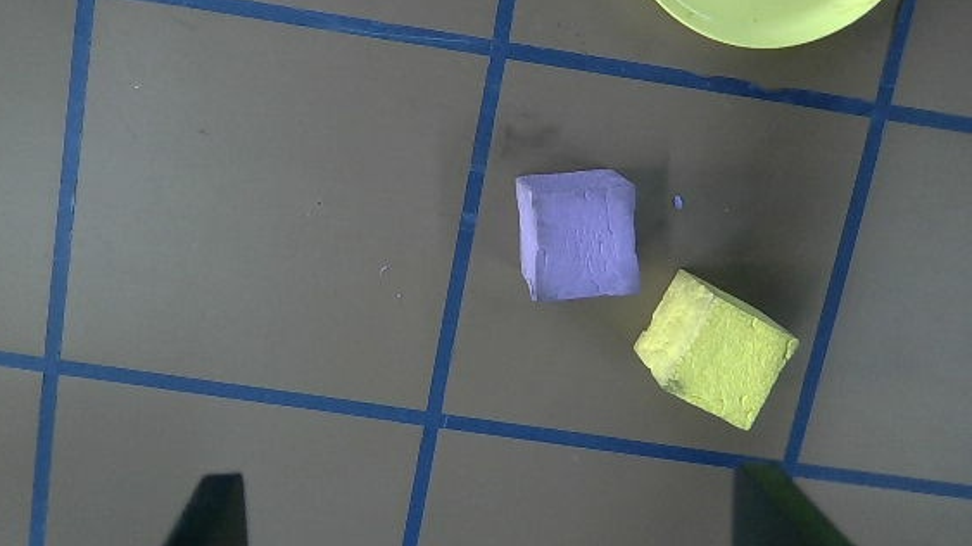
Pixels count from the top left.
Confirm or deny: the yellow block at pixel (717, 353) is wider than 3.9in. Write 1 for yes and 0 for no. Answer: 0
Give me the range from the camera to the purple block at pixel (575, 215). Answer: Around 17.1in.
